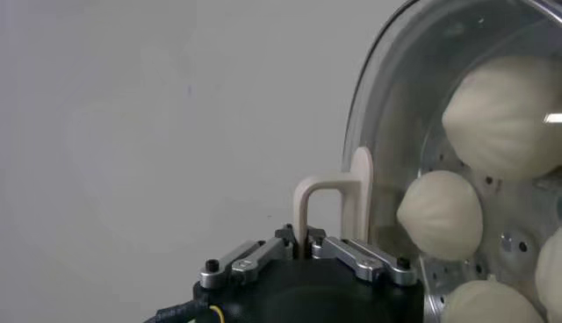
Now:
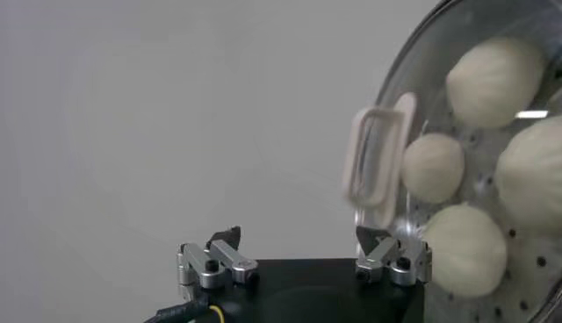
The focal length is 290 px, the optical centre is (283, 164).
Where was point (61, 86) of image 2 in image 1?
[23, 160]
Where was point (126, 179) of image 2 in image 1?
[115, 244]
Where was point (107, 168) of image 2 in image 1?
[92, 237]
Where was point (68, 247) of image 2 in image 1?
out of view
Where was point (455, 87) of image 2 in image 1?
[455, 131]
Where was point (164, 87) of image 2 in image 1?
[131, 140]
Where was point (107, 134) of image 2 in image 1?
[84, 201]
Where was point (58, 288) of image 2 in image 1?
out of view
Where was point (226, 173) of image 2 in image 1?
[217, 218]
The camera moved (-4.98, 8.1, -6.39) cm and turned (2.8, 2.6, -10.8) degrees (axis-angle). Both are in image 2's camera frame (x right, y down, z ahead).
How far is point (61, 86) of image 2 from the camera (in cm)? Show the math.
In image 1: (23, 160)
Lens distortion: small
Without the rotation = (23, 160) rotated by (-2.8, -2.6, 10.8) degrees = (4, 122)
Shift in x = 4 - 61 = -57 px
Pixels from centre = 4 - 283 = -279 px
Depth = (focal length * move right - pixels from centre * move ahead) / shift = (290 * (-4.98) - (-279) * (-6.39)) / (-57) = (-1444.2 - 1782.81) / (-57) = -3227.01 / (-57) = 56.6 cm
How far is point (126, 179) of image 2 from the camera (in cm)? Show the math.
In image 1: (115, 244)
Lens distortion: small
Without the rotation = (115, 244) rotated by (-2.8, -2.6, 10.8) degrees = (81, 226)
Shift in y = 226 - 179 = 47 px
Pixels from centre = 226 - 164 = 62 px
Depth = (focal length * move down - pixels from centre * move ahead) / shift = (290 * 8.1 - 62 * (-6.39)) / 47 = (2349 - (-396.18)) / 47 = 2745.18 / 47 = 58.4 cm
